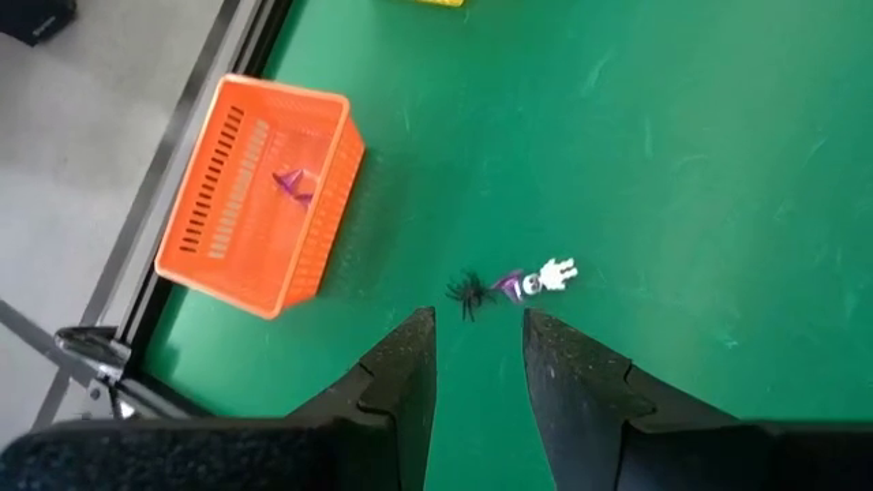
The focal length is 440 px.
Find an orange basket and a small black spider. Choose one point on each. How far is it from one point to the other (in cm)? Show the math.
Orange basket: pixel (268, 182), depth ≈ 36.0 cm
Small black spider: pixel (468, 292), depth ≈ 30.4 cm
Difference in the image plane ≈ 18.1 cm
Depth difference = 36.0 − 30.4 = 5.6 cm
Straight-line distance = √(difference in the image plane² + depth difference²) = √(18.1² + 5.6²) = 18.9 cm
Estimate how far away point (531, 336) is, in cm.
9.5
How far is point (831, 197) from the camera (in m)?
0.255
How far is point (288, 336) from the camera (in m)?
0.341
